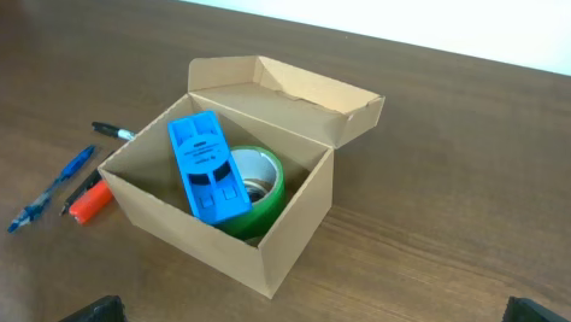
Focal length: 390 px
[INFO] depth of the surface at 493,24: 24 in
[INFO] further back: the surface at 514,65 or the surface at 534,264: The surface at 514,65
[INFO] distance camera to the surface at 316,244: 17 in
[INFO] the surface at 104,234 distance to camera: 18 in
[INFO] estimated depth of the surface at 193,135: 17 in
